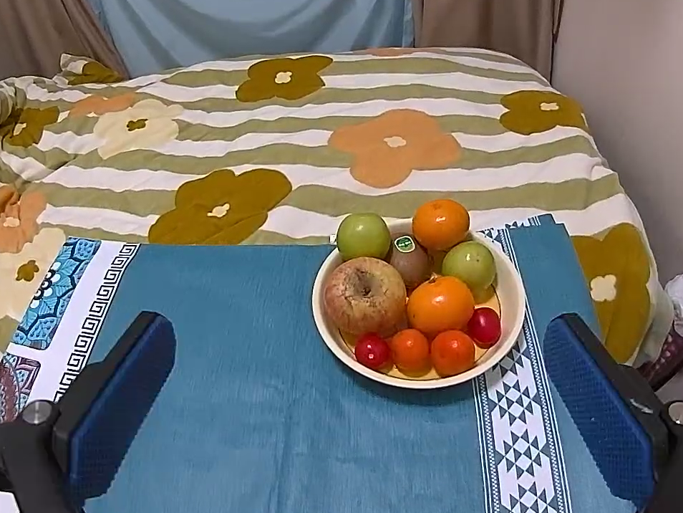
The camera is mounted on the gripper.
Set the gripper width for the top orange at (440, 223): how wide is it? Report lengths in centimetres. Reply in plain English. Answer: The physical width of the top orange at (440, 223) comes out to 5.7 centimetres.
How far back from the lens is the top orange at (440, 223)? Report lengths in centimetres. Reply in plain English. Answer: The top orange at (440, 223) has a depth from the camera of 42.3 centimetres.
